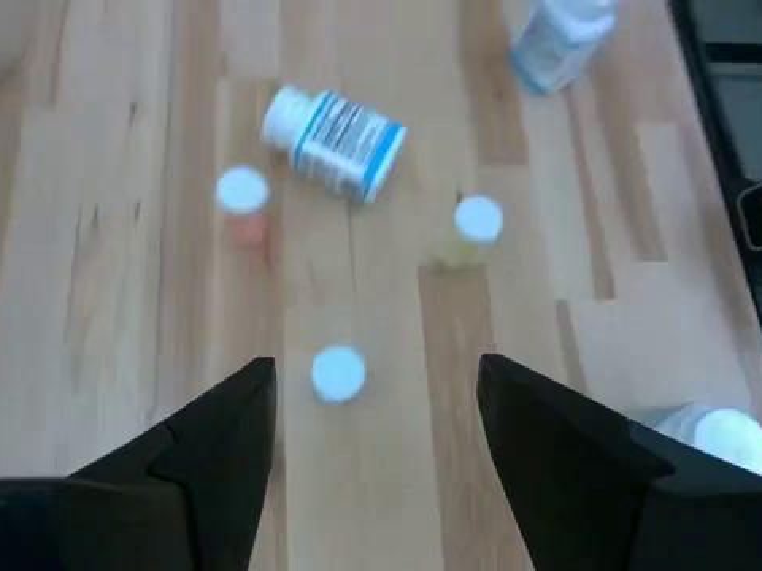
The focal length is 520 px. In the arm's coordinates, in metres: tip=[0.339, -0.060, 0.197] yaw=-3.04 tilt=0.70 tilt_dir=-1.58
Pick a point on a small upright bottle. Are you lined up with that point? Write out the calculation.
Small upright bottle: pixel (338, 376)
Spot straight below the gripper: (320, 440)
Offset right in the image ≈ 0.005 m
Offset up in the image ≈ 0.027 m
Image right, in the arm's axes = (cos(yaw), sin(yaw)) = (cos(-3.04), sin(-3.04)) = (-0.995, -0.101)
Image up, in the arm's axes = (-sin(yaw), cos(yaw)) = (0.101, -0.995)
Move = offset right × image right + offset up × image up = 0.005 × (-0.995, -0.101) + 0.027 × (0.101, -0.995) = (-0.002, -0.027) m
New position = tip + move = (0.339, -0.060) + (-0.002, -0.027) = (0.337, -0.087) m
Length of the move = √((-0.002)² + (-0.027)²) = 0.027 m
Lined up (within 0.02 m)? 0.027 ≥ 0.02, so no
